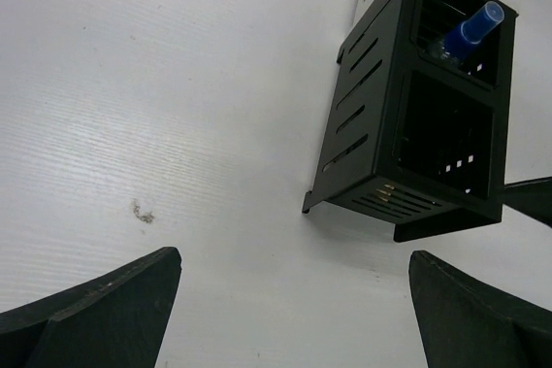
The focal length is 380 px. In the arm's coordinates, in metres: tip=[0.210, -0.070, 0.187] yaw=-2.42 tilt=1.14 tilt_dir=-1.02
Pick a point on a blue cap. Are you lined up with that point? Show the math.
Blue cap: at (467, 36)
Where the gripper would land, going straight down: (222, 277)
Gap right in the image ≈ 0.152 m
Gap up in the image ≈ 0.175 m
Image right, in the arm's axes = (cos(yaw), sin(yaw)) = (cos(-2.42), sin(-2.42)) = (-0.751, -0.661)
Image up, in the arm's axes = (-sin(yaw), cos(yaw)) = (0.661, -0.751)
Move = gap right × image right + gap up × image up = 0.152 × (-0.751, -0.661) + 0.175 × (0.661, -0.751) = (0.002, -0.232) m
New position = tip + move = (0.210, -0.070) + (0.002, -0.232) = (0.212, -0.302) m
Length of the move = √(0.002² + (-0.232)²) = 0.232 m
Lined up (within 0.02 m)? 0.232 ≥ 0.02, so no
